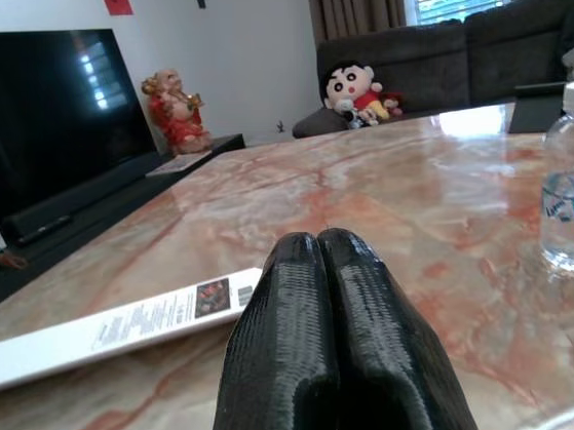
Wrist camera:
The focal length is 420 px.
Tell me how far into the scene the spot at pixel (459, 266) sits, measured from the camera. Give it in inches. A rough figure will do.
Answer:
Looks like 14 in.
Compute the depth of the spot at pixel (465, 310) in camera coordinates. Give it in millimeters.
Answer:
Around 299 mm.
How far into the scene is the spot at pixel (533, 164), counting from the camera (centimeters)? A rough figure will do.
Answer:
Roughly 51 cm.
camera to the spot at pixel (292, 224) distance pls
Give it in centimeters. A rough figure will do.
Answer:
52 cm.
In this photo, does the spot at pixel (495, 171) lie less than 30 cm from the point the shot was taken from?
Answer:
no
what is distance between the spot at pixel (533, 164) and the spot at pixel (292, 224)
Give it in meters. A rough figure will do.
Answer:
Straight line: 0.30 m.
